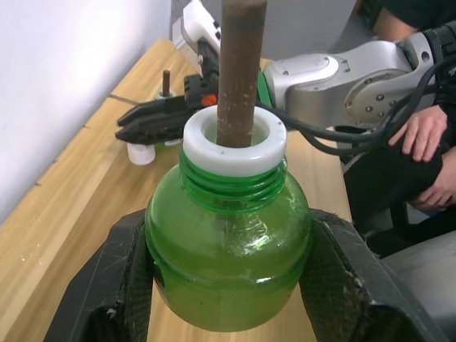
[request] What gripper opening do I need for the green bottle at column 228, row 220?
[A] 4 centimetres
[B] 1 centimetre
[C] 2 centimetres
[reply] A
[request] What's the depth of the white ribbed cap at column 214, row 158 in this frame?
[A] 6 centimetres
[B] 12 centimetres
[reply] A
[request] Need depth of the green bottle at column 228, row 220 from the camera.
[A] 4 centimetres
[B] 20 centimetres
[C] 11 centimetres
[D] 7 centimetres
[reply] D
